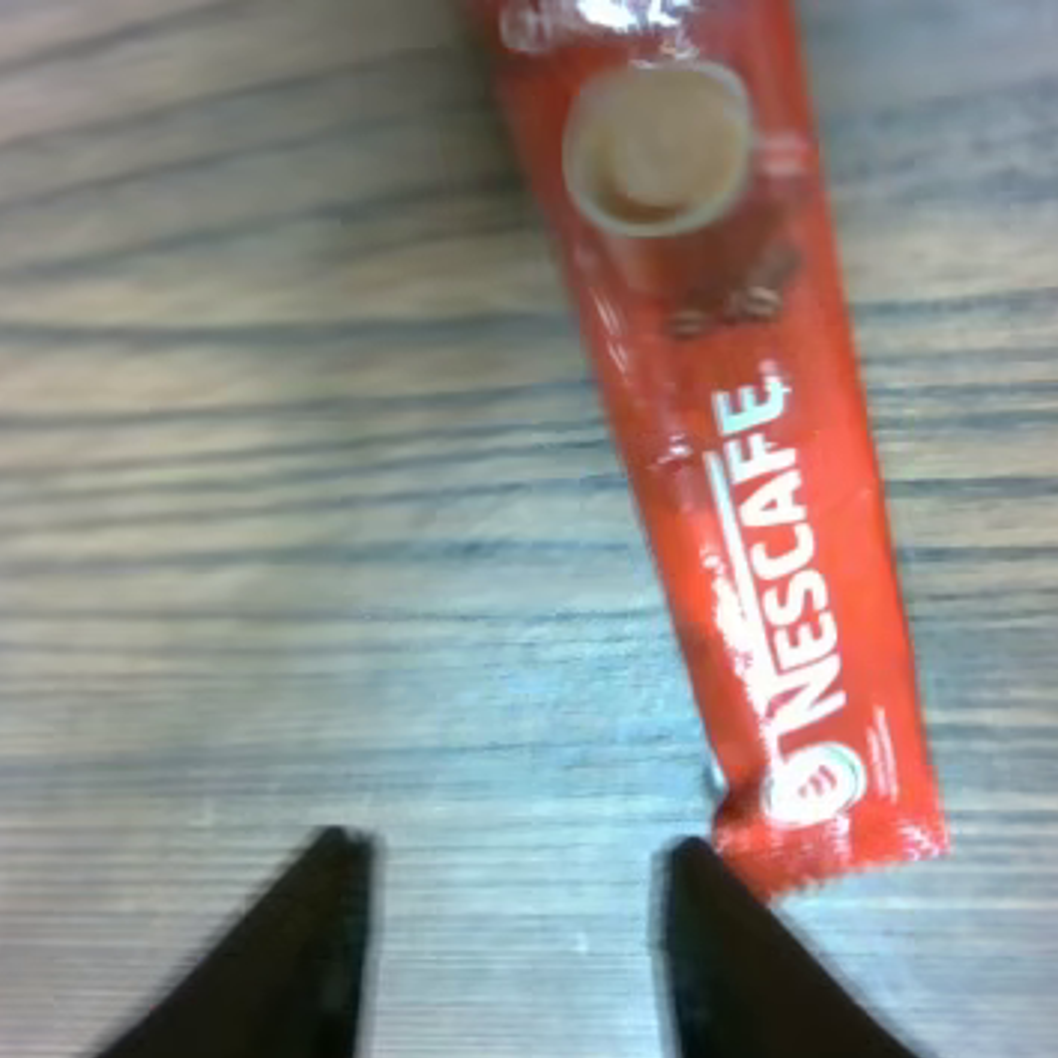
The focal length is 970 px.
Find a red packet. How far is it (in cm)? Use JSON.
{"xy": [656, 103], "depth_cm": 9.7}
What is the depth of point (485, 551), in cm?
13.0
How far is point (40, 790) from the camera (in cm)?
15.8
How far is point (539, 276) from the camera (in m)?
0.113
